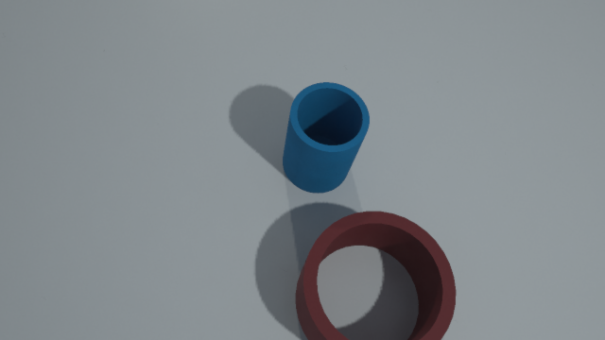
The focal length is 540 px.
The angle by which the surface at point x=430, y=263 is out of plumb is 1°.
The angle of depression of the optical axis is 64°.
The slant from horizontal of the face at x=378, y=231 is 90°.
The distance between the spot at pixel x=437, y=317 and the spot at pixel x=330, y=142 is 15.2 centimeters.
